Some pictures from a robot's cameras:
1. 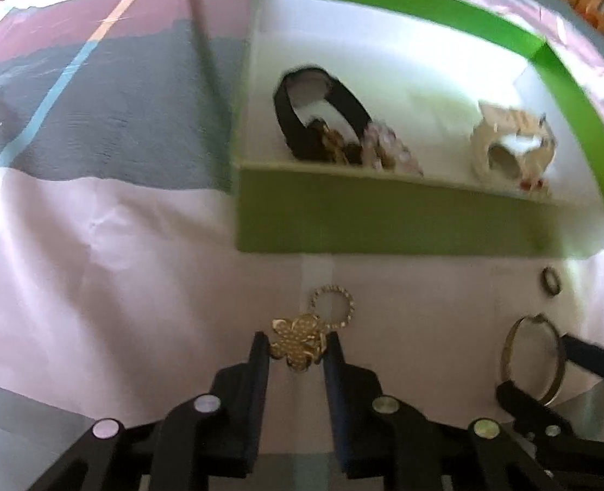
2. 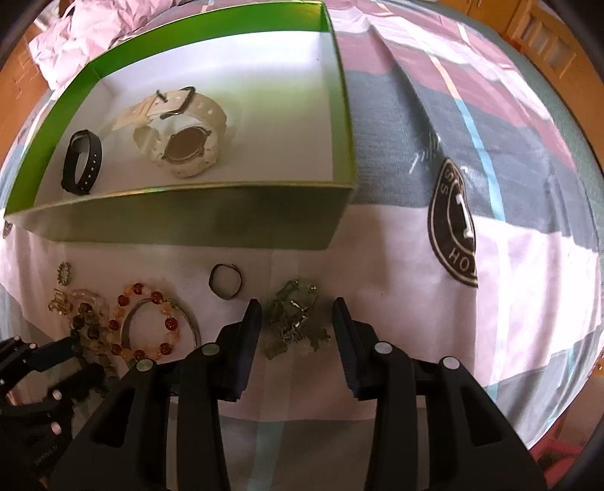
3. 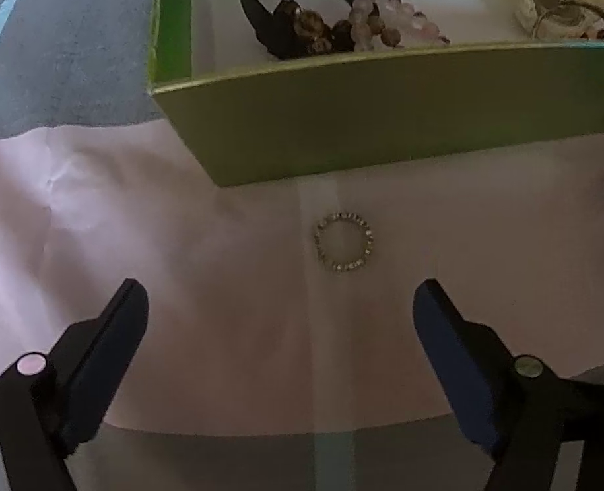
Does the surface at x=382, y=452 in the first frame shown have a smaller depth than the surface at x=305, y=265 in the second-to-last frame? yes
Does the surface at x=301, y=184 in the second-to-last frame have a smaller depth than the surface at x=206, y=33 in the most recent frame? yes
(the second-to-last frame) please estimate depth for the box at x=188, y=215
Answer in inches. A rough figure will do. approximately 3 inches
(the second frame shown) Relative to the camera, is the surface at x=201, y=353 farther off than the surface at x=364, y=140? no
